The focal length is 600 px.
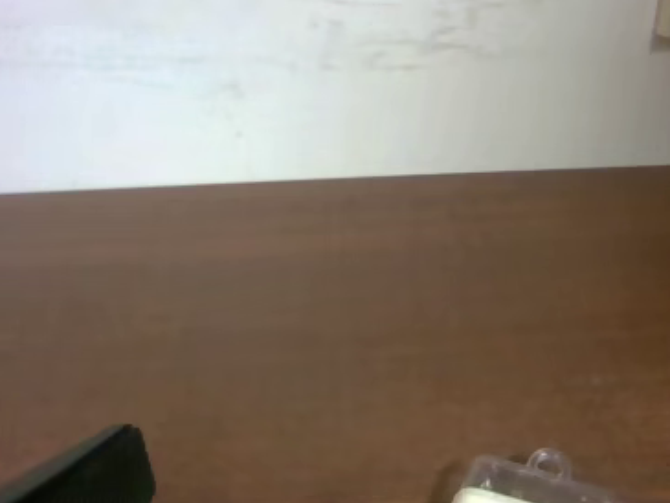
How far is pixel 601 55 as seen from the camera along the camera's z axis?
1.878 feet

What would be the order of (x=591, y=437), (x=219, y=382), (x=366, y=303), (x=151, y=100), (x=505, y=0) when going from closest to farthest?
(x=591, y=437)
(x=219, y=382)
(x=366, y=303)
(x=505, y=0)
(x=151, y=100)

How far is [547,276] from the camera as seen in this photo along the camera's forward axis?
0.450 metres

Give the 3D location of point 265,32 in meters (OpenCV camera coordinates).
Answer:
(-0.063, -0.205, 0.566)

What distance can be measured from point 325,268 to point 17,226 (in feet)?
0.962

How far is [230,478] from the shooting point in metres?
0.315

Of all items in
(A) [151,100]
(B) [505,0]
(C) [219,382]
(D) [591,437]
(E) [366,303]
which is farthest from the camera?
(A) [151,100]

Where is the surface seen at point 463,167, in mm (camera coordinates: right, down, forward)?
(140, -90, 631)

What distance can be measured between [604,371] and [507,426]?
3.19 inches

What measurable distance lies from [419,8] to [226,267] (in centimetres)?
29.9

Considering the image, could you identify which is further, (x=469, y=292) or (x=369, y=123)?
(x=369, y=123)

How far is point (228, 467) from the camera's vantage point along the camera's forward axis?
0.321m

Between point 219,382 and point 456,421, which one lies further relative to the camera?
point 219,382

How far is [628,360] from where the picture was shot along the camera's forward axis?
36.0 centimetres

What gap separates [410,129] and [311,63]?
119mm

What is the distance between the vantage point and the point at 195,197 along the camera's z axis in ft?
2.014

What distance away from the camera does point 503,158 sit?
62.7 cm

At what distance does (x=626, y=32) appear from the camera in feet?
1.836

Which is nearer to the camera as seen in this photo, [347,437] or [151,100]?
[347,437]

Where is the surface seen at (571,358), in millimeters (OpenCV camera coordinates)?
(152, 69, 366)

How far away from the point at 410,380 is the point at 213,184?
355mm

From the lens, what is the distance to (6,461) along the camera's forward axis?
1.114ft

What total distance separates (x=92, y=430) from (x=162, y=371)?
0.052 metres
